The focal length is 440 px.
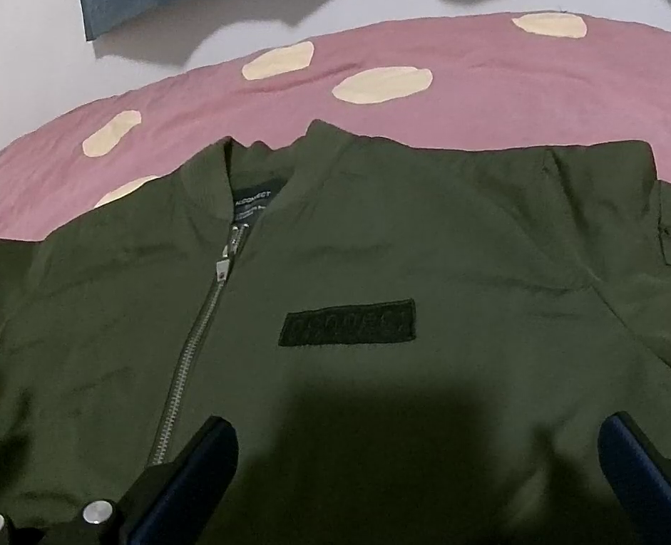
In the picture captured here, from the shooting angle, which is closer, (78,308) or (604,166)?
(604,166)

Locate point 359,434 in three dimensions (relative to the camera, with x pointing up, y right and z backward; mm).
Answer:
(-67, 8, -176)

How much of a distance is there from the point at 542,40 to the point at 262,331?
0.466 metres

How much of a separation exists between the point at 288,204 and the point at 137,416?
168mm

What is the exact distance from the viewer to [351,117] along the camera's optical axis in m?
0.399

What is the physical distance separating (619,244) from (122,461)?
284 mm

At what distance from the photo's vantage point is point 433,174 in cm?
28.1

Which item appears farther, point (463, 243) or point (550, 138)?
point (550, 138)

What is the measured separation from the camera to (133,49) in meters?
0.794

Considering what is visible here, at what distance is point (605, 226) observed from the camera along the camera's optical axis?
0.203 meters

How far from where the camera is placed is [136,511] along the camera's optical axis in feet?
0.237

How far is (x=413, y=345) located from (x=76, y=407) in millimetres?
203

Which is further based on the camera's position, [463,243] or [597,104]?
[597,104]

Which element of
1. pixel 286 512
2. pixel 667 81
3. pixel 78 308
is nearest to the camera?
pixel 286 512

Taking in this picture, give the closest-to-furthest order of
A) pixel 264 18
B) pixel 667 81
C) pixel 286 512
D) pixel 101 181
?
pixel 286 512
pixel 667 81
pixel 101 181
pixel 264 18

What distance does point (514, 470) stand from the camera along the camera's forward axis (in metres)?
0.147

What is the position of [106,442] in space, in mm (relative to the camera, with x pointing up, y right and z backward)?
(-88, -129, -206)

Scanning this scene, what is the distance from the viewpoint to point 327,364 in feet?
0.670

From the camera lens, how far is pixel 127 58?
0.808 metres

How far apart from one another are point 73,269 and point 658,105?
0.544 metres

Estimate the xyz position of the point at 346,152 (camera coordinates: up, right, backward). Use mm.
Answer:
(87, 6, -316)

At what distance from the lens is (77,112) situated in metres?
0.712

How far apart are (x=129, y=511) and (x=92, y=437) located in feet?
0.568
